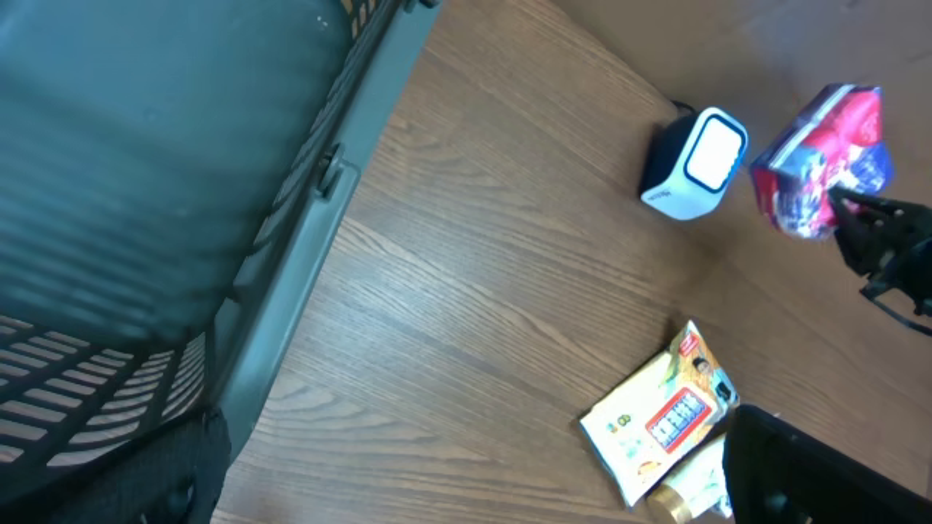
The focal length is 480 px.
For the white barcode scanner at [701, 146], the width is 10.8 cm.
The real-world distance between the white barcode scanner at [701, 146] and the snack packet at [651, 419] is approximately 33.8 cm.
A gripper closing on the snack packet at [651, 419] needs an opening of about 11.3 cm.
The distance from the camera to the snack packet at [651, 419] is 56.6 cm.
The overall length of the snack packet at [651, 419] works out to 18.9 cm.
